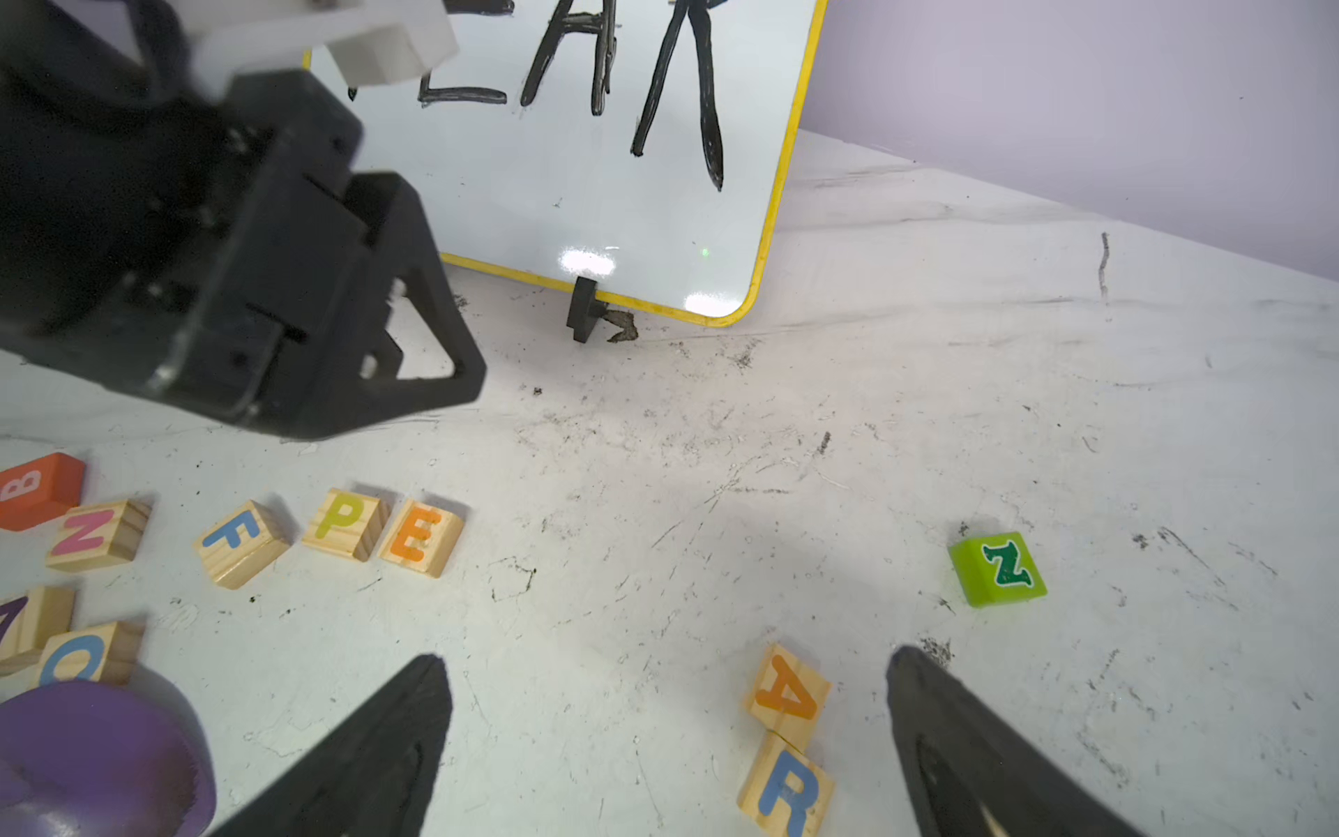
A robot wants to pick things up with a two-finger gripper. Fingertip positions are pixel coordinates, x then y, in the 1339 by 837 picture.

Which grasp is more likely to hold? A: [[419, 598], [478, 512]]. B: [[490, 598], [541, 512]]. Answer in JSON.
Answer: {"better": "A", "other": "misses"}

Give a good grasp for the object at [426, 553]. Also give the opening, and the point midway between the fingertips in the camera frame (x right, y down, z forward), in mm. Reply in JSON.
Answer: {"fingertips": [[412, 476], [439, 618]], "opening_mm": 79, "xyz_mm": [-128, 67, 254]}

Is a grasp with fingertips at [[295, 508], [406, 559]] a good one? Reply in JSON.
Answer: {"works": false, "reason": "blocked"}

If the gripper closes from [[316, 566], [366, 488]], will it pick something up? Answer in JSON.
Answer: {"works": true}

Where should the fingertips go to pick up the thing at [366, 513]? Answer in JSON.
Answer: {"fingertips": [[324, 574], [377, 486]]}

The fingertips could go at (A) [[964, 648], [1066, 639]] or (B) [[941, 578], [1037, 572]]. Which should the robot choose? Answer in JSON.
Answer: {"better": "B", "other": "misses"}

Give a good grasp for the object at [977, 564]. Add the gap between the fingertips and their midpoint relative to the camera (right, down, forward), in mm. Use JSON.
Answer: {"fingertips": [[988, 642], [990, 514]], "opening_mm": 65, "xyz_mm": [172, 81, 245]}

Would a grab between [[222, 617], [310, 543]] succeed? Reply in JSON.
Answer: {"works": false, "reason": "slips"}

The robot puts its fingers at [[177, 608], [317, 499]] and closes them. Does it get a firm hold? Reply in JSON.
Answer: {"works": true}

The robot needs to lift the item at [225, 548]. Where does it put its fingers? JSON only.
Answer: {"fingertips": [[204, 603], [287, 494]]}

